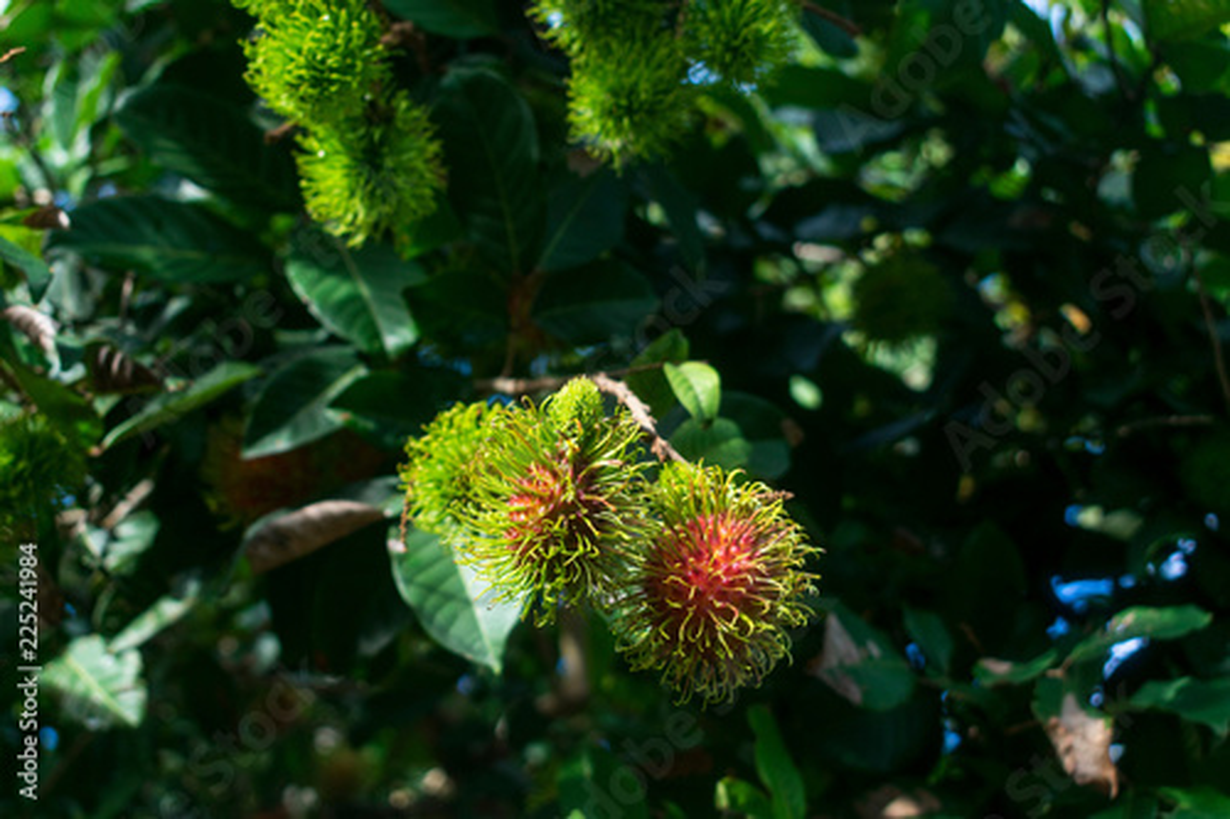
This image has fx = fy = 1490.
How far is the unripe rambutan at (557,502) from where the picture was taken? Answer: The distance from the camera to the unripe rambutan at (557,502) is 15.0 in.
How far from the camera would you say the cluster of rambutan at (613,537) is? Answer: The camera's distance to the cluster of rambutan at (613,537) comes out to 15.1 in.
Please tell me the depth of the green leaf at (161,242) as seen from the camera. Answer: Measured from the camera, the green leaf at (161,242) is 20.8 in away.
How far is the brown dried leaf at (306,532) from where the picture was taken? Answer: From where the picture was taken, the brown dried leaf at (306,532) is about 19.0 in away.
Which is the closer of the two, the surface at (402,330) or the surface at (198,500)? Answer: The nearer to the camera, of the surface at (402,330) and the surface at (198,500), is the surface at (402,330).
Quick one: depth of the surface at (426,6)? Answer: The scene depth at the surface at (426,6) is 20.6 in.
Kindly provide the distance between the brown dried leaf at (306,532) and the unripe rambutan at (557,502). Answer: Measured in 3D, the distance from the brown dried leaf at (306,532) to the unripe rambutan at (557,502) is 5.3 in.
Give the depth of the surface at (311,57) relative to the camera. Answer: The z-distance from the camera to the surface at (311,57) is 16.9 in.
